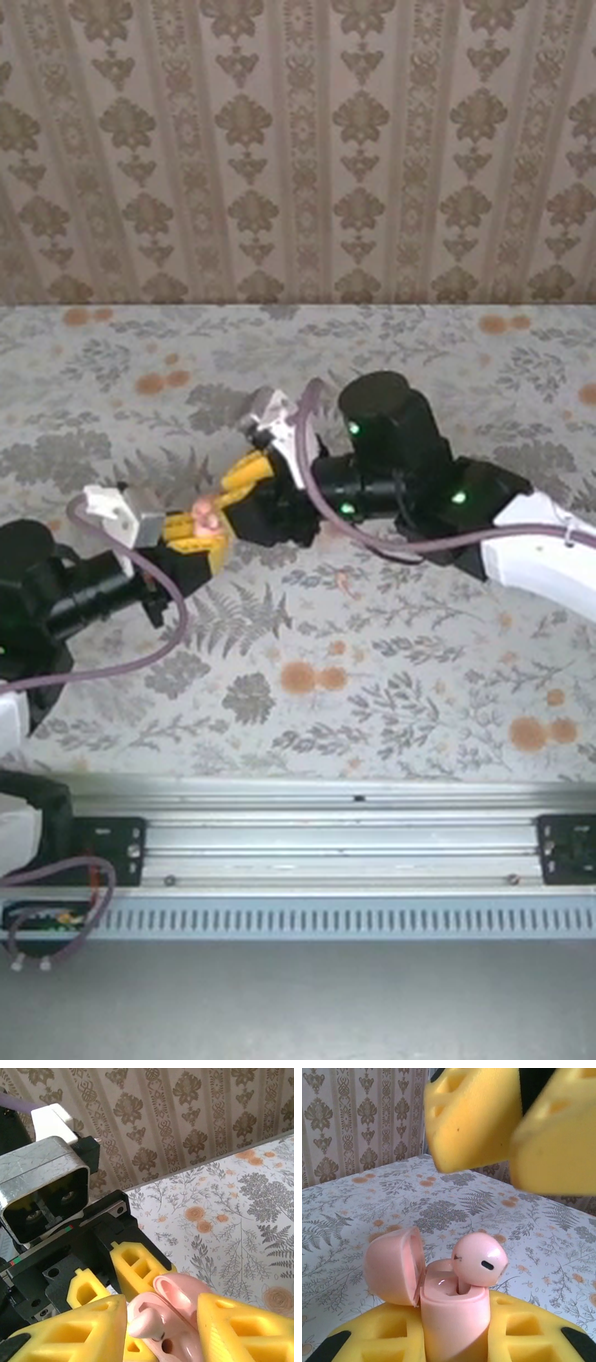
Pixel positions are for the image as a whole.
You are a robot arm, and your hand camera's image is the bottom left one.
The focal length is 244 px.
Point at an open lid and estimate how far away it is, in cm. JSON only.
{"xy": [182, 1287], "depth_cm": 12.0}
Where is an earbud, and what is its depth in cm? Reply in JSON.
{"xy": [150, 1319], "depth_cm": 11.5}
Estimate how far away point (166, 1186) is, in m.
0.57
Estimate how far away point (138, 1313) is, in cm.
12.2
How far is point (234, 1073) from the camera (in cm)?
55.5
